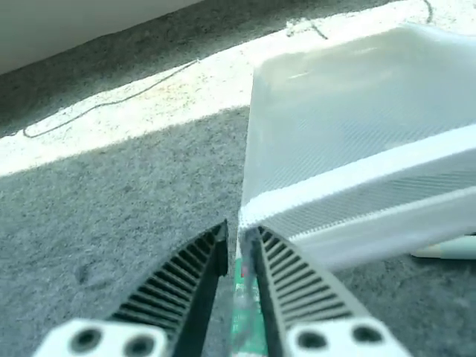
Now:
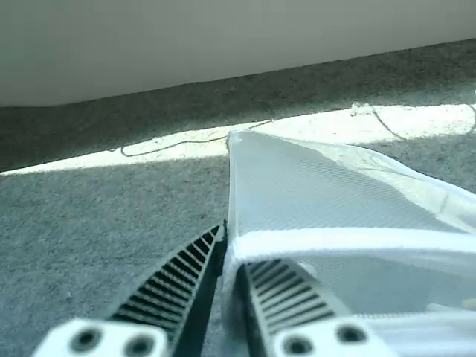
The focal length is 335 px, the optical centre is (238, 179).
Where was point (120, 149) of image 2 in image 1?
[22, 130]
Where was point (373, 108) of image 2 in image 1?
[312, 23]
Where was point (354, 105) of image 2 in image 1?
[289, 23]
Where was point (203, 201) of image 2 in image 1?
[126, 171]
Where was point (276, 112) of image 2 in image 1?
[201, 50]
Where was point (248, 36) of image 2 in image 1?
out of view
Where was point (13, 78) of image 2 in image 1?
out of view
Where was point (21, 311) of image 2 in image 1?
out of view
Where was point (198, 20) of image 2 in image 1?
out of view
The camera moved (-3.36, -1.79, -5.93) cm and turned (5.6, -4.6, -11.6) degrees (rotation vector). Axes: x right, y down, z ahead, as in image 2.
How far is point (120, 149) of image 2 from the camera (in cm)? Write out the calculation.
In image 1: (22, 130)
Lens distortion: small
Corrected for the turn = (22, 130) rotated by (-5.6, 4.6, 11.6) degrees = (71, 127)
Parallax in x = 71 - 120 = -49 px
Pixels from centre = 71 - 238 = -167 px
Depth = (focal length * move right - pixels from centre * move ahead) / parallax = (335 * (-3.36) - (-167) * (-5.93)) / (-49) = (-1125.6 - 990.31) / (-49) = -2115.91 / (-49) = 43.2 cm
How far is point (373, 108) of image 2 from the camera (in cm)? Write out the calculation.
In image 1: (312, 23)
Lens distortion: small
Corrected for the turn = (312, 23) rotated by (-5.6, 4.6, 11.6) degrees = (364, 78)
Parallax in y = 78 - 108 = -30 px
Pixels from centre = 78 - 179 = -101 px
Depth = (focal length * move down - pixels from centre * move ahead) / parallax = (335 * (-1.79) - (-101) * (-5.93)) / (-30) = (-599.65 - 598.93) / (-30) = -1198.58 / (-30) = 40.0 cm
